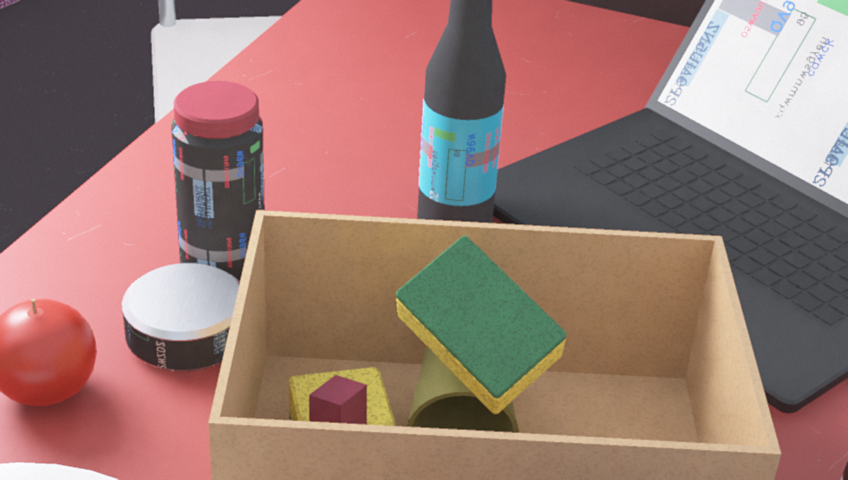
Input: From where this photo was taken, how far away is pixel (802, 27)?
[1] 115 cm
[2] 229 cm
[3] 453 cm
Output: 1
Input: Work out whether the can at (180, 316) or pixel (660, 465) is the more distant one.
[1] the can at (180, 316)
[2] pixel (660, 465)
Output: 1
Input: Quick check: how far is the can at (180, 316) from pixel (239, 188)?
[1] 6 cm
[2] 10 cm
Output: 2
